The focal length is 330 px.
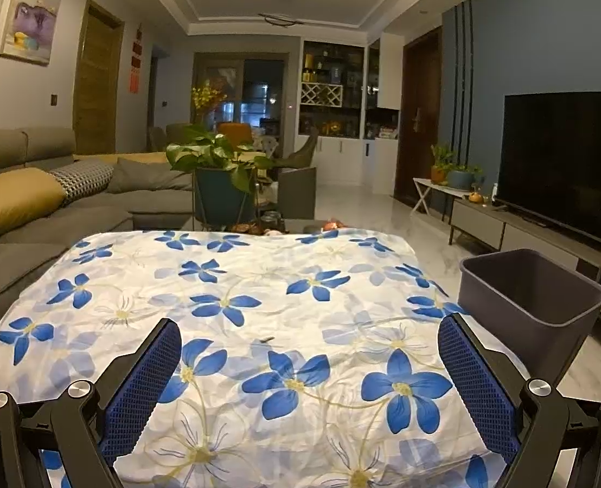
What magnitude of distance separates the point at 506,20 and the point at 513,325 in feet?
9.362

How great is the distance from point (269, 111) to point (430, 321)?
505.1 centimetres

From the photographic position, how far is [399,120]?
4.419m

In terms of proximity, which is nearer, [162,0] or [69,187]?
[69,187]

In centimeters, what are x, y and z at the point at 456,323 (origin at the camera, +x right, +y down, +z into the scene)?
(5.3, 2.8, 10.2)

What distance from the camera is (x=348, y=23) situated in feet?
13.643

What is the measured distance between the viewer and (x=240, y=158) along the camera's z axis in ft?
2.737

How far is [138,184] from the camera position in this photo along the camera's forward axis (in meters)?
2.028

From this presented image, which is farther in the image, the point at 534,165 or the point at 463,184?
the point at 463,184

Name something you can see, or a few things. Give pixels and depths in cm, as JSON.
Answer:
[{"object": "potted plant", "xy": [219, 179], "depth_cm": 79.9}, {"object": "tiny dark scrap", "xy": [268, 339], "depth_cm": 38.9}, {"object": "grey bin", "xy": [534, 303], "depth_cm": 54.1}]

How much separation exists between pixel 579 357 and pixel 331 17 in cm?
488.3

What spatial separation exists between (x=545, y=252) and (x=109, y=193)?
8.928 ft

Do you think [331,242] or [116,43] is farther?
[116,43]

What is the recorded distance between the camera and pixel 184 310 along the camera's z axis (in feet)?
1.400

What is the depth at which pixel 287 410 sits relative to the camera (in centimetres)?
29.0

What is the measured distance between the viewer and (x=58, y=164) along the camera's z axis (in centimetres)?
182.4

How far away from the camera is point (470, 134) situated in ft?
8.905

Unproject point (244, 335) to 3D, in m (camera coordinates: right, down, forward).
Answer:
(-0.068, 0.112, 0.392)
